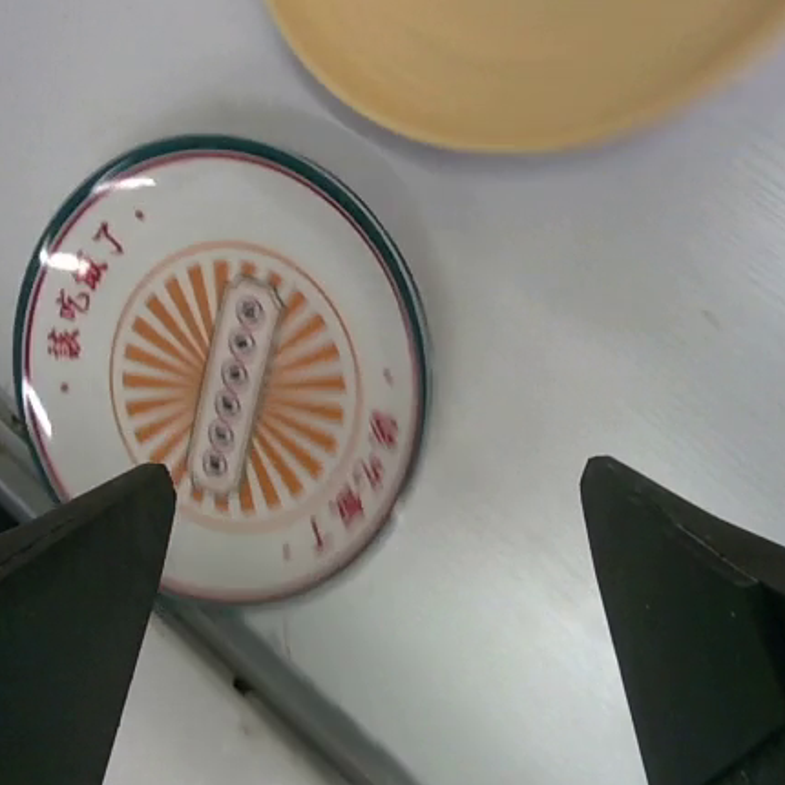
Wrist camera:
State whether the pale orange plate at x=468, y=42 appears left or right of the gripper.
Right
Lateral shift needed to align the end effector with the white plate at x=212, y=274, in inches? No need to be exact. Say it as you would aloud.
Three inches to the left
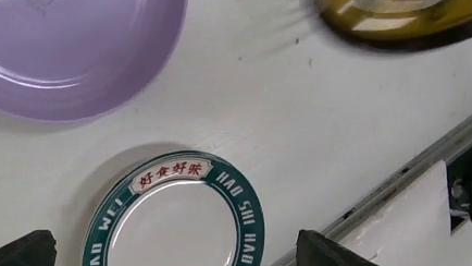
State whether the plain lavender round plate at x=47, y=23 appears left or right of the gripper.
Left
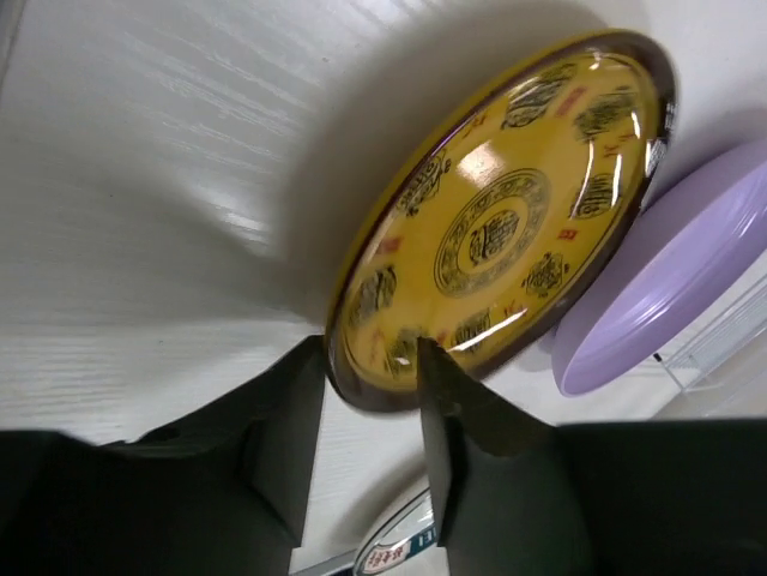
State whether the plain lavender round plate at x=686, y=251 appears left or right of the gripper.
Right
